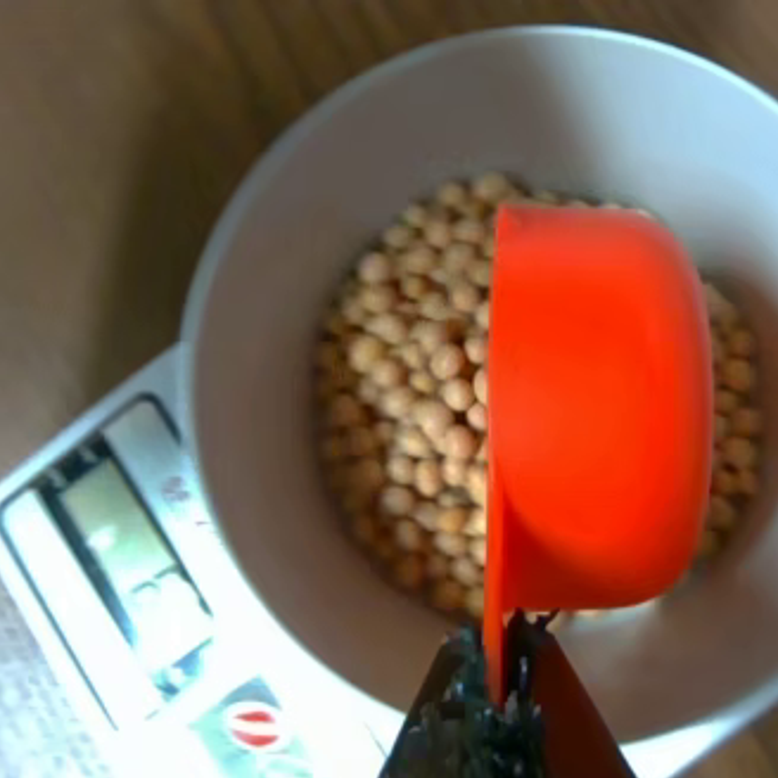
(1) Measure longest side of the scoop.
Solution: Approximately 53 mm.
(2) What gripper opening do I need for the scoop?
Solution: Approximately 28 mm.
(3) Checking: how far is the bowl from my camera right now?
Solution: Approximately 142 mm.
(4) Where along the depth axis is the scale, counting from the camera?
Solution: Approximately 183 mm.
